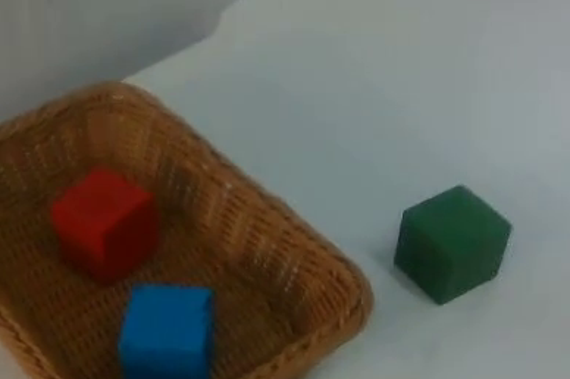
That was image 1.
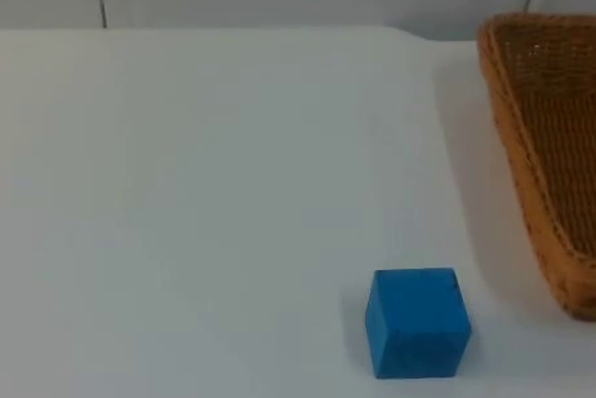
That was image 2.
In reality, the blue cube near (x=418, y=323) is 6.6 centimetres wide.
